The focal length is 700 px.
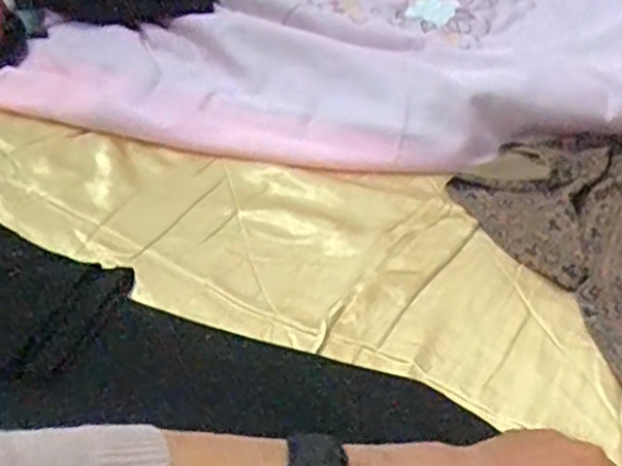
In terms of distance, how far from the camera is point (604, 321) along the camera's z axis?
23.52 inches

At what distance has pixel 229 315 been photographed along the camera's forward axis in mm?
576

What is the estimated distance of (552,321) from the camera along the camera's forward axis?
599 mm

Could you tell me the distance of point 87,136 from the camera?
77.7cm

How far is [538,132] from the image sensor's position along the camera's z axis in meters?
0.81

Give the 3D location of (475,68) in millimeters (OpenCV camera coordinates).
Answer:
(200, -201, 836)

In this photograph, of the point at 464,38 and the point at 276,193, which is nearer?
the point at 276,193

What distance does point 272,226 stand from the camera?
27.40 inches

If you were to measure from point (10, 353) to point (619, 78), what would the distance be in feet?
2.40

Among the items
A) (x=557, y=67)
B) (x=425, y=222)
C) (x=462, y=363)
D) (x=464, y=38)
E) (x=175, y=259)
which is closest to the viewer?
(x=462, y=363)

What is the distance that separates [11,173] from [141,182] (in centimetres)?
12.8

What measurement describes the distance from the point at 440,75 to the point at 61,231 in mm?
465

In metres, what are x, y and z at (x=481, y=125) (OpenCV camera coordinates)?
(0.195, -0.123, 0.787)

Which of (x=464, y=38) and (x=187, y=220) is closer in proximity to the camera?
(x=187, y=220)

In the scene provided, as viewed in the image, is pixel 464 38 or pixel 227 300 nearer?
pixel 227 300

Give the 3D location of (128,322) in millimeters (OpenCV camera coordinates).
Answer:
(-148, 72, 584)

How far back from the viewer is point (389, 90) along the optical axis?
0.82 meters

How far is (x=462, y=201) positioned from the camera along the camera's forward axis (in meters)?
0.75

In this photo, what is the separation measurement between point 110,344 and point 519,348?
0.33 metres

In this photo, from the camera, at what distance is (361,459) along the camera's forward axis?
1.057 feet

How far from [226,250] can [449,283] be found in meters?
0.21

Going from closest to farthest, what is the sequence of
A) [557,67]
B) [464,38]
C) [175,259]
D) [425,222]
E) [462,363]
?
[462,363], [175,259], [425,222], [557,67], [464,38]

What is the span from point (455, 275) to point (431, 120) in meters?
0.22
